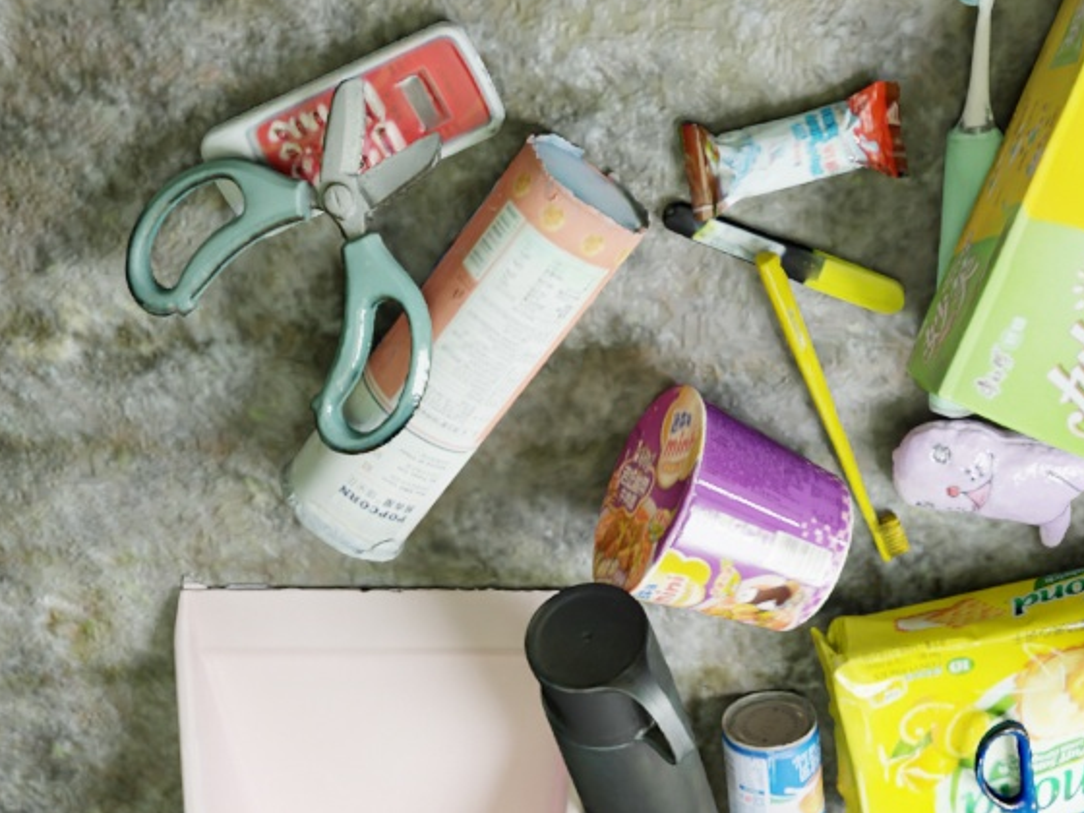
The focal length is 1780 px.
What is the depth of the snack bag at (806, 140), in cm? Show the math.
Opposite edges: (685, 170), (901, 125)
Real span parallel to the image plane ~ 10.2 cm
Apparent span = sqrt((901 - 685)**2 + (170 - 125)**2) = 221 px
Depth = focal length * real span / apparent span = 1780 * 10.2 / 221 = 82.2 cm
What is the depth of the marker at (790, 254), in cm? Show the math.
Opposite edges: (661, 213), (905, 303)
Real span parallel to the image plane ~ 12.5 cm
Apparent span = sqrt((905 - 661)**2 + (303 - 213)**2) = 260 px
Depth = focal length * real span / apparent span = 1780 * 12.5 / 260 = 85.6 cm
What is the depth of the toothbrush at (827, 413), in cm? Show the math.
Opposite edges: (758, 253), (898, 556)
Real span parallel to the image plane ~ 16.7 cm
Apparent span = sqrt((898 - 758)**2 + (556 - 253)**2) = 334 px
Depth = focal length * real span / apparent span = 1780 * 16.7 / 334 = 89.0 cm
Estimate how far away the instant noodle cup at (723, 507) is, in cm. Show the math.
Opposite edges: (613, 471), (841, 570)
Real span parallel to the image plane ~ 12.3 cm
Apparent span = sqrt((841 - 613)**2 + (570 - 471)**2) = 249 px
Depth = focal length * real span / apparent span = 1780 * 12.3 / 249 = 87.9 cm
